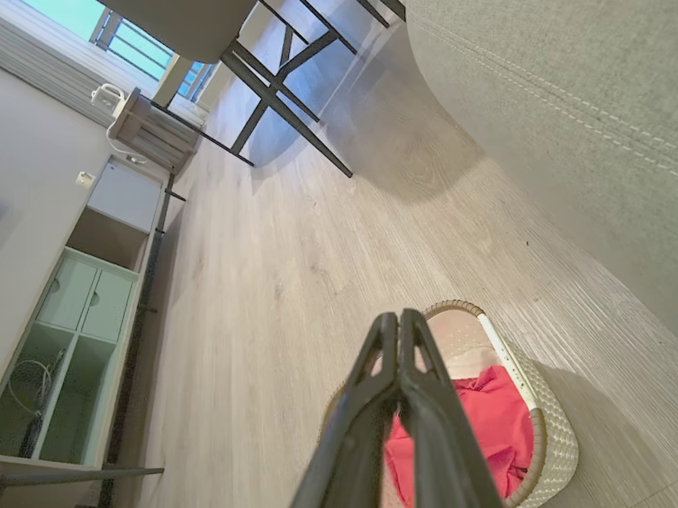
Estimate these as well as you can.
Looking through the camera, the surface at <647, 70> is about 0.160 metres away.
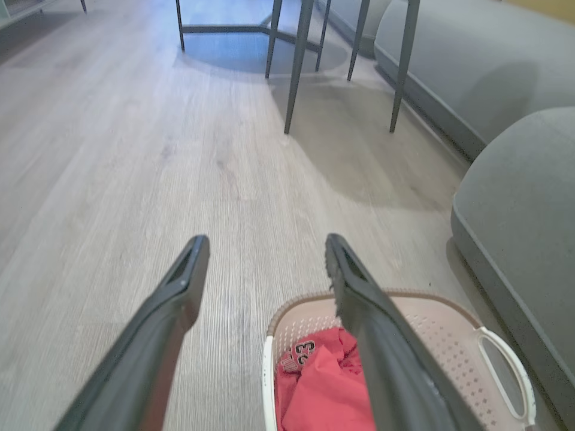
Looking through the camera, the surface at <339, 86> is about 1.302 metres away.
